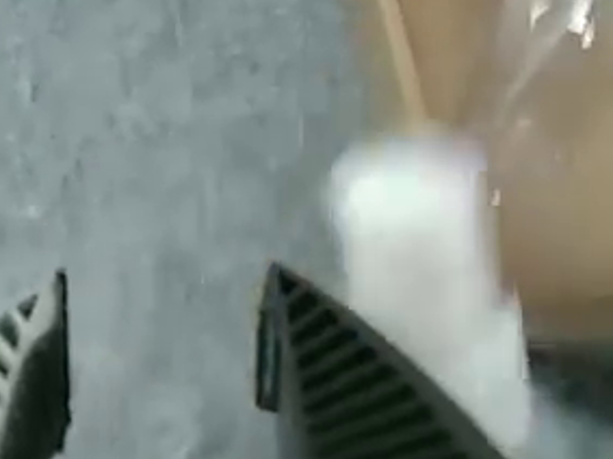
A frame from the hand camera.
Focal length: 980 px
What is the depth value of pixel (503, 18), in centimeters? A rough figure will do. 26 centimeters
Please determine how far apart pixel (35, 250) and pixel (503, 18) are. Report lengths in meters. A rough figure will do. 0.17 meters
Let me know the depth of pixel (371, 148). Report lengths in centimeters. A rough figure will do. 34 centimeters
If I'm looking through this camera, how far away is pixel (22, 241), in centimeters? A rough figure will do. 32 centimeters
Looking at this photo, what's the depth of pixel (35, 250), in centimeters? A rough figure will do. 32 centimeters
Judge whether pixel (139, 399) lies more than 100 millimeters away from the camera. yes
